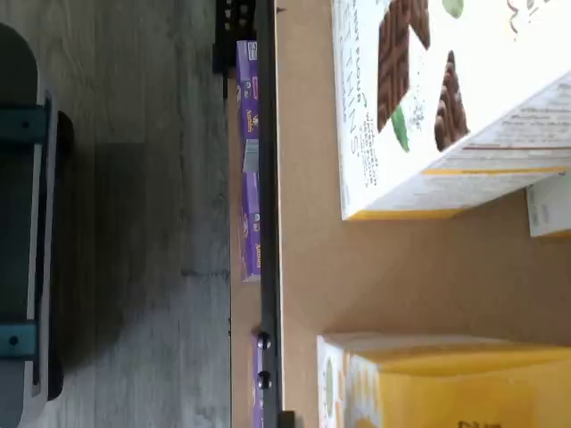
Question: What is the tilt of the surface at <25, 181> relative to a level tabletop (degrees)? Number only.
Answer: 2

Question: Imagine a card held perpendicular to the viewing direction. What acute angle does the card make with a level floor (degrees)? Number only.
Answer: 12

